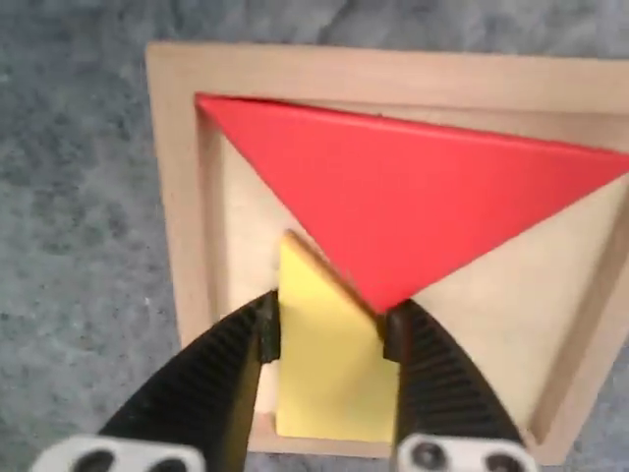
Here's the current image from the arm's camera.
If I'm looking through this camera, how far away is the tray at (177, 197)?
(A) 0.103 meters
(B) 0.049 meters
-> A
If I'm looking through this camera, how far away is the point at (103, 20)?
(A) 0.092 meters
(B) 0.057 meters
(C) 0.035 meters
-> A
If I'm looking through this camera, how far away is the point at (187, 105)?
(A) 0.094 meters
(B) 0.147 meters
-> A
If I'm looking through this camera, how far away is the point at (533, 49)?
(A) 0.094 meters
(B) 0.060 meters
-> A
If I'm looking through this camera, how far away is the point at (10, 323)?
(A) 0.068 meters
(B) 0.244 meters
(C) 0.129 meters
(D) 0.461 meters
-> C
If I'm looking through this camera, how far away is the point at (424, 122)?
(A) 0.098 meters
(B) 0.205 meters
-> A
